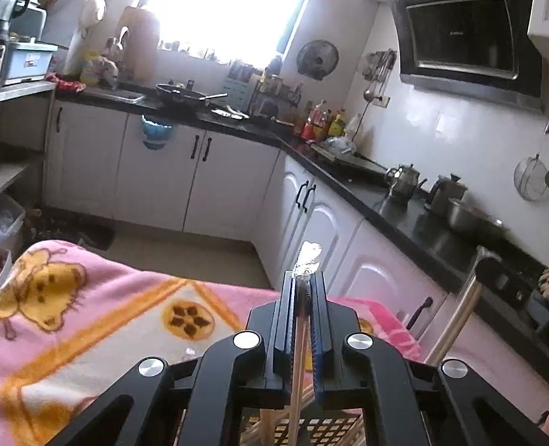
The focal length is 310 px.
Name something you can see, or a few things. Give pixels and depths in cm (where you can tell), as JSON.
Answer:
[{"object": "black mesh utensil holder", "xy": [327, 433]}, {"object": "kitchen floor", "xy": [183, 245], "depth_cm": 165.5}, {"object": "black counter", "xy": [421, 230]}, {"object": "wooden chopstick", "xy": [297, 384]}, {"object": "pink cartoon blanket", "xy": [70, 320], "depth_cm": 37.7}]

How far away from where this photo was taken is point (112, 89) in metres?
1.505

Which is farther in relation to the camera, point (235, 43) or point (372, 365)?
point (235, 43)

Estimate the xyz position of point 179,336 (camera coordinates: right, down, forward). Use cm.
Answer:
(-15.2, 18.0, 44.4)

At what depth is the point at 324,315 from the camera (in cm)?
9.4

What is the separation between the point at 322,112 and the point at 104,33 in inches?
60.42

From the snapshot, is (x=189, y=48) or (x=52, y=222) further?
(x=189, y=48)

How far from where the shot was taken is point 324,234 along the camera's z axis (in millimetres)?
1121

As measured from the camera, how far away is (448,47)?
1070 millimetres

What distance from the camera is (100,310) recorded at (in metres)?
0.424

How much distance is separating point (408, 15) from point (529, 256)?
4.184 feet

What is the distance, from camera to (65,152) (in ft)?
4.185

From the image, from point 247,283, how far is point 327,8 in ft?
6.341

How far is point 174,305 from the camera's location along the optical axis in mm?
505

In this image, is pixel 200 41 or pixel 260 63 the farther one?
pixel 260 63

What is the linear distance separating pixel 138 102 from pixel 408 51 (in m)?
1.452

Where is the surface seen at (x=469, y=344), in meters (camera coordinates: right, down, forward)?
(0.400, 0.263, 0.508)

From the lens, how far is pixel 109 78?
1.483 m
